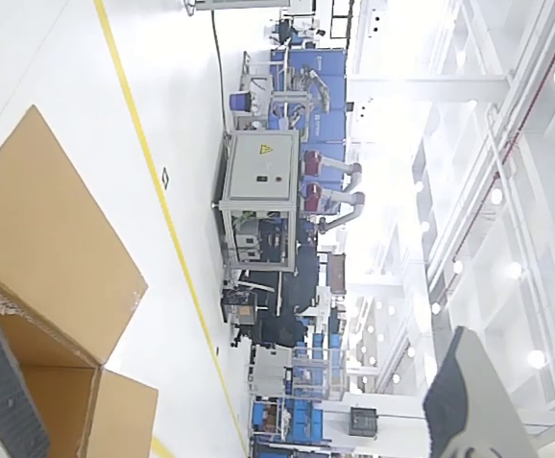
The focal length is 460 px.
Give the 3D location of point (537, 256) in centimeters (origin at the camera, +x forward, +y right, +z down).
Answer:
(597.6, 324.8, 35.5)

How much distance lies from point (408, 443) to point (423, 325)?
1.97 meters

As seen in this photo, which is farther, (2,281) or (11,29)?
(11,29)

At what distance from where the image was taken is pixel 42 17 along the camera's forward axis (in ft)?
6.08

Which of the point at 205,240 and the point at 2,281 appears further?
the point at 205,240

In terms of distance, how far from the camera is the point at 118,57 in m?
2.56

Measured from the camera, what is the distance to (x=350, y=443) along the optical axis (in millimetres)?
7219

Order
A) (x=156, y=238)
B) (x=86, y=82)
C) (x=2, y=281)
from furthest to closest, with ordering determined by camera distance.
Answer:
(x=156, y=238) → (x=86, y=82) → (x=2, y=281)

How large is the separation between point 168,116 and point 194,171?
77.2 centimetres

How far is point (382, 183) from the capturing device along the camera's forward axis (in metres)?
7.82

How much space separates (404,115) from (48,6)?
6.70 metres

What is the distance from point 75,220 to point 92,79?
6.946 ft

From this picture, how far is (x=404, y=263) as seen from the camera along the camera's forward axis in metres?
7.75

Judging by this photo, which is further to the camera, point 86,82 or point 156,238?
point 156,238

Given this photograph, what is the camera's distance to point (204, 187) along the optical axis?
4516mm

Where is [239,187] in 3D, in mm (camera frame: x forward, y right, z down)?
(5187, -423, -448)

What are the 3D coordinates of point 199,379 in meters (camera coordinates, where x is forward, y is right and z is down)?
(4.254, -0.753, 1.443)

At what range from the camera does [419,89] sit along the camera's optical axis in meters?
7.37

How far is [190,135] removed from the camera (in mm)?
4015

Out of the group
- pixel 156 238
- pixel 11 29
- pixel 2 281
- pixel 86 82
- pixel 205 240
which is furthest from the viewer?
pixel 205 240

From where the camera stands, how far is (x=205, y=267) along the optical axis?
4.53m

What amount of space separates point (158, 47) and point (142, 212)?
3.720 feet

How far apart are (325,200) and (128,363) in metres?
3.58
